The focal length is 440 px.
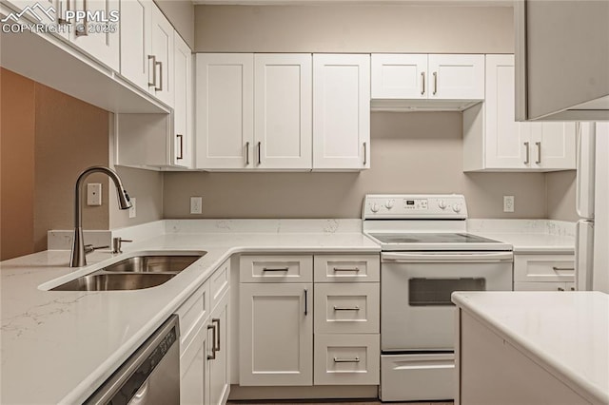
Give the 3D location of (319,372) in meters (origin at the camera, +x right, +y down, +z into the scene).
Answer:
(0.09, 0.99, 2.55)

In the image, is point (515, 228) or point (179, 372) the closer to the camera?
point (179, 372)

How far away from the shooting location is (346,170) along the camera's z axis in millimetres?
3023

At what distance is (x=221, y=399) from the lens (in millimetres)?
2188

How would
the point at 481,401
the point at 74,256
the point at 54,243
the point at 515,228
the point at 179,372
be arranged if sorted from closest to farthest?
the point at 481,401 < the point at 179,372 < the point at 74,256 < the point at 54,243 < the point at 515,228

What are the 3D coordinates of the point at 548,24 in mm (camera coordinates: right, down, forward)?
(414, -303, 746)

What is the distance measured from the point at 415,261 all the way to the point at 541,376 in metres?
1.68

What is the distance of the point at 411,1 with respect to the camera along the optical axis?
297cm

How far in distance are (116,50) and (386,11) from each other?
2026mm

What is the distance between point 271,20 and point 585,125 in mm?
2083

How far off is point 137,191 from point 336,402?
173cm

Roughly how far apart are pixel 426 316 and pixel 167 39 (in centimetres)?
207

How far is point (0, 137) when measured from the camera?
7.25 ft

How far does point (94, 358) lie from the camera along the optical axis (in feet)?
2.69

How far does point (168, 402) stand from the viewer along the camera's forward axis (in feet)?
4.01

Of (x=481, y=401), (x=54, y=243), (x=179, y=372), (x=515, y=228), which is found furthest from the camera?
(x=515, y=228)

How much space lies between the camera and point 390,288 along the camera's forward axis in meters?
2.51

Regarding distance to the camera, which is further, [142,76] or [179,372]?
[142,76]

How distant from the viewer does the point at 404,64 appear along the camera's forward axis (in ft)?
9.53

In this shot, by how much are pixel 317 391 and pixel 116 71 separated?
204 cm

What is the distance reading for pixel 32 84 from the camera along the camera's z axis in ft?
7.18

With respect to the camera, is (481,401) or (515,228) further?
(515,228)

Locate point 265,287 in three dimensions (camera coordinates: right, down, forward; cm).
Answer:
(-22, 49, 252)
